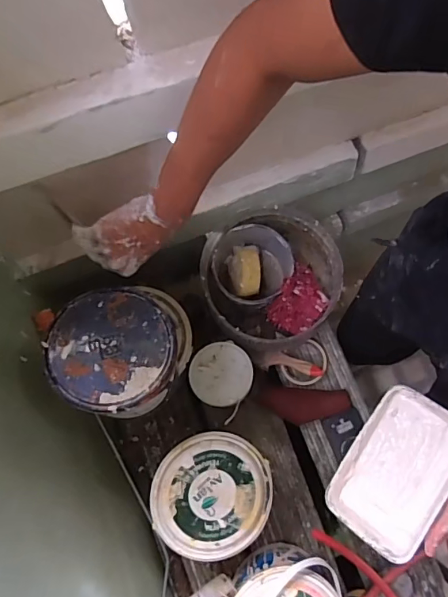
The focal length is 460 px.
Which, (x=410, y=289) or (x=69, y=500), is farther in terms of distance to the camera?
(x=69, y=500)

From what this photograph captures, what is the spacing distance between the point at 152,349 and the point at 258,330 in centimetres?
41.5

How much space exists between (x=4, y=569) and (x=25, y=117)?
1.491ft

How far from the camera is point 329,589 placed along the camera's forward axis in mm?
679

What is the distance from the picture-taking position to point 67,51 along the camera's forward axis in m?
0.479

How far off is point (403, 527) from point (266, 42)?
1.703 feet

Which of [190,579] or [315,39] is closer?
[315,39]

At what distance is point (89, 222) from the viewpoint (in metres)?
0.713

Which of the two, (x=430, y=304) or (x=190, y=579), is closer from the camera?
(x=430, y=304)

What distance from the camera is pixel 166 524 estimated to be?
714 mm

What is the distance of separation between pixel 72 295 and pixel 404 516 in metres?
0.637

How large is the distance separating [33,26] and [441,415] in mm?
571

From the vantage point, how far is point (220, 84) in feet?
1.353

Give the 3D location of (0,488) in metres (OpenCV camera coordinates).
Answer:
(-0.233, 0.206, 0.538)

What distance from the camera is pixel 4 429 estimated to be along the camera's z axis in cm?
59.5

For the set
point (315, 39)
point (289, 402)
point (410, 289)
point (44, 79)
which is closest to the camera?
point (315, 39)

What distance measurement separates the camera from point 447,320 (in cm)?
49.7

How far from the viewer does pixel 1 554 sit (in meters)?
0.500

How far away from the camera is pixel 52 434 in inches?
27.65

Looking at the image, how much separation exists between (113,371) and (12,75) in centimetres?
33.4

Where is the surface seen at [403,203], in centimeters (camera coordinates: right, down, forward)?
(44.2, -23.0, 106.2)

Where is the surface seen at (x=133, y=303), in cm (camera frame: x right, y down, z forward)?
(-11.0, 0.8, 62.3)

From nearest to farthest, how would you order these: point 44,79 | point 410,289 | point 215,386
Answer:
point 44,79
point 410,289
point 215,386
